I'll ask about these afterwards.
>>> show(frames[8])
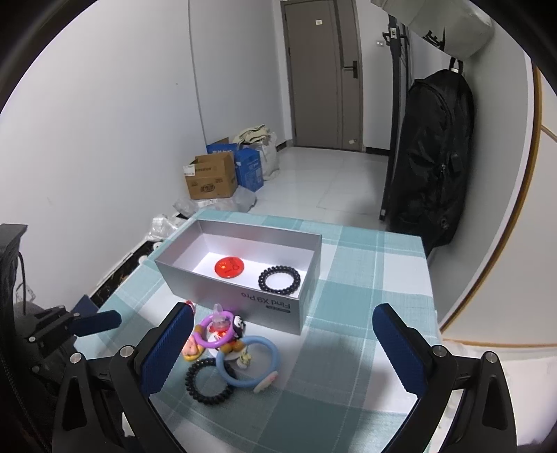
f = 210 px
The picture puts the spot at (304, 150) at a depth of 225.4 centimeters.
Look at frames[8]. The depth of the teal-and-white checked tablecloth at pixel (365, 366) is 16.9 centimeters.
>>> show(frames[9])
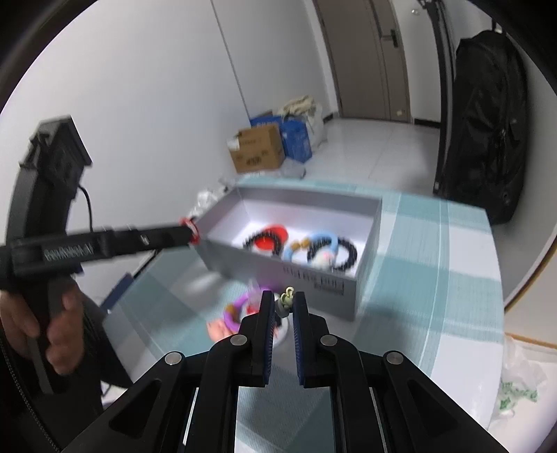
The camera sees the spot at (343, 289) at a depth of 13.9 centimeters.
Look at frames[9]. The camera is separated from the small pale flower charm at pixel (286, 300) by 12.3 centimeters.
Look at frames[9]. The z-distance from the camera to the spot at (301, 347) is 7.6 centimeters.
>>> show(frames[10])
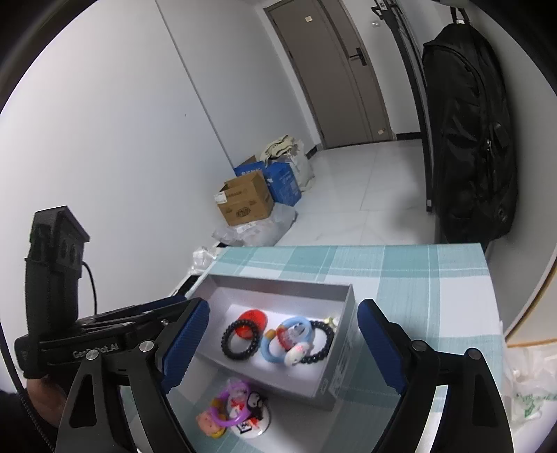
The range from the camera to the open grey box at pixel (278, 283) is 20.7 centimeters.
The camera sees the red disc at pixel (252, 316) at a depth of 24.7 centimeters.
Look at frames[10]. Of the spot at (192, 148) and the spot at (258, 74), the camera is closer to the spot at (192, 148).
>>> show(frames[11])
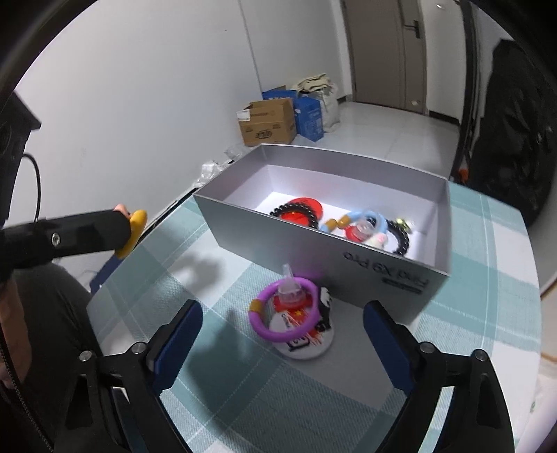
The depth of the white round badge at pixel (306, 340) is 12.4 centimeters.
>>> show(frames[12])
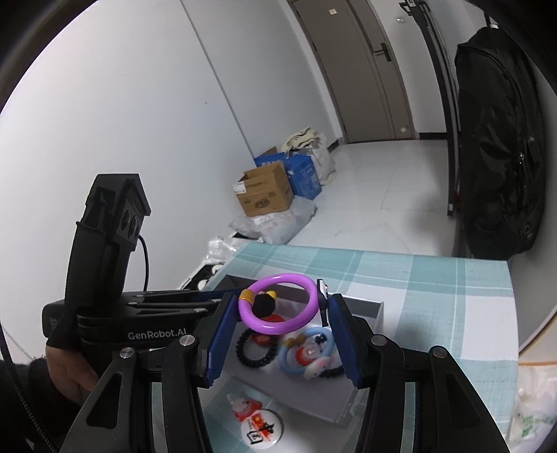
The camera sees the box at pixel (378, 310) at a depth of 15.3 centimeters.
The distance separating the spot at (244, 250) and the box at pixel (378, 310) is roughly 28.5 centimeters.
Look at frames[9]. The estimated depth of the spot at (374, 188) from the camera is 30.1 centimeters.
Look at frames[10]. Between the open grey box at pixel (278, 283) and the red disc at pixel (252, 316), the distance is 7.1 centimeters.
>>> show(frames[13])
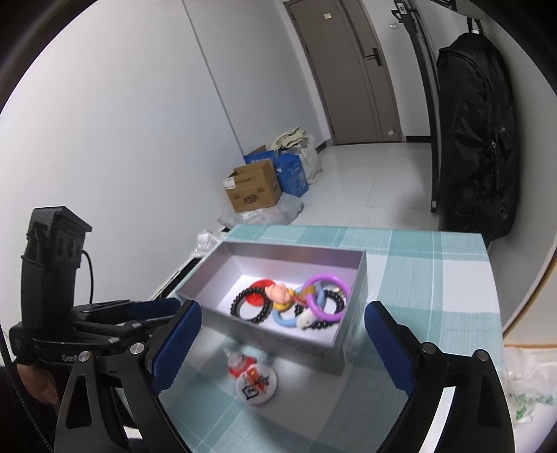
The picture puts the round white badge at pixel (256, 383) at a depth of 16.1 centimeters.
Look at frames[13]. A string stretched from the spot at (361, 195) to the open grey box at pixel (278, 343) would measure 122.7 centimeters.
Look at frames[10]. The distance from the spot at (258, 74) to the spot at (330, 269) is 194.2 centimeters.
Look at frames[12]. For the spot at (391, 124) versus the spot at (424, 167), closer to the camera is the spot at (424, 167).
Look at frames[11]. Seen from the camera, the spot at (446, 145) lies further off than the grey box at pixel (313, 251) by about 98.3 centimeters.
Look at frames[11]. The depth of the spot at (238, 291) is 16.4 centimeters.
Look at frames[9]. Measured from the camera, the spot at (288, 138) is 116.9 centimeters away.
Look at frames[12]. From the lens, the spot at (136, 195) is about 12.5 centimeters away.
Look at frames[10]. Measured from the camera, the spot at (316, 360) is 17.9 centimeters away.
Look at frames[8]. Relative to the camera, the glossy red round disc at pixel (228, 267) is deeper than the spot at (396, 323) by 20.8 centimeters.
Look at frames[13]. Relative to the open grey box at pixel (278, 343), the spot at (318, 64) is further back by 156.5 centimeters.
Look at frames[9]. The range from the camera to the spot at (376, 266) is 20.1 centimeters.
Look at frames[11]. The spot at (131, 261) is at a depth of 20.8 centimeters.
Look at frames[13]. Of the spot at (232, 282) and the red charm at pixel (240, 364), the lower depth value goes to the red charm at pixel (240, 364).
